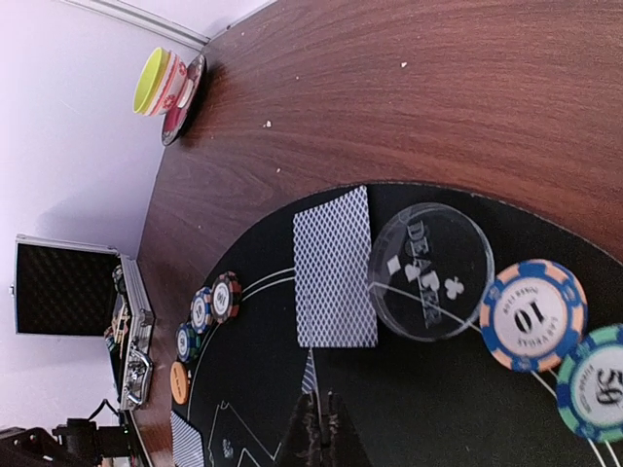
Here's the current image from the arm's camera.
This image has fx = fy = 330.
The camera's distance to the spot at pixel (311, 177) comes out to 22 cm.
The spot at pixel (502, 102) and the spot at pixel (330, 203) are 11 cm apart.
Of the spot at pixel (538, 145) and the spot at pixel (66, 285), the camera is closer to the spot at pixel (538, 145).
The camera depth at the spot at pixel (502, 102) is 13 cm.
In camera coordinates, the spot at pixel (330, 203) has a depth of 20 cm.
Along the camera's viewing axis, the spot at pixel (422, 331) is 13 cm out.
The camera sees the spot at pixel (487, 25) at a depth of 14 cm.
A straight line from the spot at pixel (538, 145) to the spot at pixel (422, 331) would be 9 cm long.
